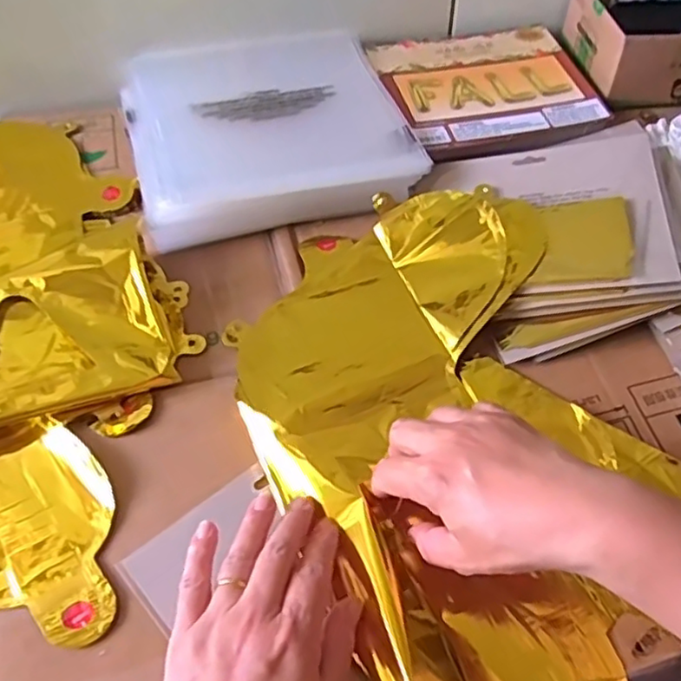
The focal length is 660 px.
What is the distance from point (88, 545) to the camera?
1.283 feet

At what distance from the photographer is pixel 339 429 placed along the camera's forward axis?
0.426 m

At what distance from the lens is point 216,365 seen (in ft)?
1.523

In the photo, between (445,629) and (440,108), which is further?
(440,108)

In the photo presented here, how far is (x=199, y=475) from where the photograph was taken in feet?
1.366

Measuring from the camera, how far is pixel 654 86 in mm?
632

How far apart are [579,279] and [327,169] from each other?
0.766ft

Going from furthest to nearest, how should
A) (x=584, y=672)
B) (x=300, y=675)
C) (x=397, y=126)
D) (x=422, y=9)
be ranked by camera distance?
(x=422, y=9) → (x=397, y=126) → (x=584, y=672) → (x=300, y=675)

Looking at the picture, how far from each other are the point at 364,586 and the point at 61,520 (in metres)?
0.185

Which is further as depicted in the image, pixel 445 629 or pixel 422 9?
pixel 422 9

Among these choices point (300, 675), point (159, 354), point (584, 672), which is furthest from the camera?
point (159, 354)

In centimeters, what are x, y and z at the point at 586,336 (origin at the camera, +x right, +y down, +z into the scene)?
(17.8, -0.3, 45.8)

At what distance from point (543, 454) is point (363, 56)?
0.480 m

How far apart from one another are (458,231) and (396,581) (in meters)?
0.261

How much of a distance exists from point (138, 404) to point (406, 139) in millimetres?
314

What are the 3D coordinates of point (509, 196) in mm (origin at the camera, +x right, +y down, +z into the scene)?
(139, -118, 535)

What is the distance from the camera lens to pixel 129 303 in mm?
463

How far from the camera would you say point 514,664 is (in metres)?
0.338

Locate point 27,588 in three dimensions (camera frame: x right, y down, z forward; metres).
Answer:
(-0.174, 0.139, 0.378)

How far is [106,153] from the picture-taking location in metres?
0.615

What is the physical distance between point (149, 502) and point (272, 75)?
41.8 cm

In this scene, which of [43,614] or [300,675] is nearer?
[300,675]

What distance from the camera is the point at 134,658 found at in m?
0.354
